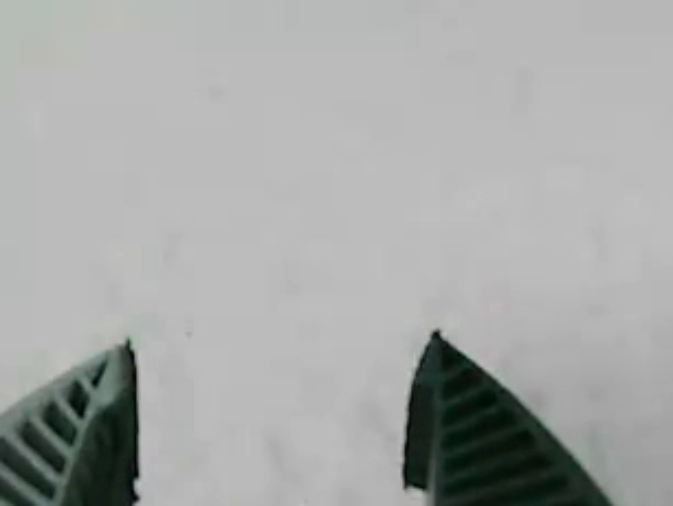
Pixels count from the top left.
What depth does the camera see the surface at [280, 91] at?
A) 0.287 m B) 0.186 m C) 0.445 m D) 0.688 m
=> A)
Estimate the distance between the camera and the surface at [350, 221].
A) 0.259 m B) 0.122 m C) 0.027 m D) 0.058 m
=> A)
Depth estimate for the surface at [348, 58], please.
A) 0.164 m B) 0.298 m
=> B)
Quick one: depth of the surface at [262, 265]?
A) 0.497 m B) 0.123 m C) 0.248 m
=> C)
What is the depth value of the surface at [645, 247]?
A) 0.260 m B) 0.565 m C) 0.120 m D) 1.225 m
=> A)
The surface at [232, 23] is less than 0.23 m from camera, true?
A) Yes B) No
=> B)
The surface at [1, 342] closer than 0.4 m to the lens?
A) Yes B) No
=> A)
